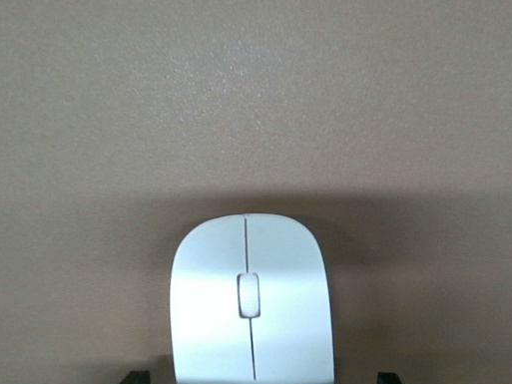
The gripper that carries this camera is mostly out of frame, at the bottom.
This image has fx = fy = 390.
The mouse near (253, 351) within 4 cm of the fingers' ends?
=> yes
